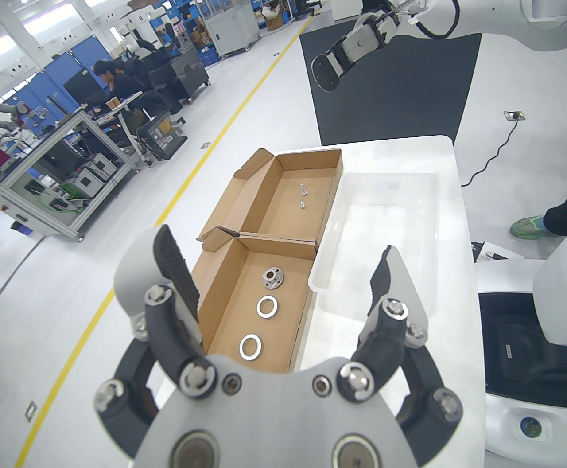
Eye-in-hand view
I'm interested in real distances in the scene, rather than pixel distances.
- Please determine how far apart pixel (194, 185) and pixel (164, 45) are. Reply in plain English.
- 3.62m or so.
- Please determine how far apart pixel (71, 239) and pixel (449, 174) are. Reply in plain English.
- 3.53m or so.
- Please determine how far apart pixel (185, 17) and pixel (401, 383) are. Reply in plain English.
- 8.02m or so.
- what depth is pixel (194, 185) at
Reply in plain English.
- Depth: 2.23m.
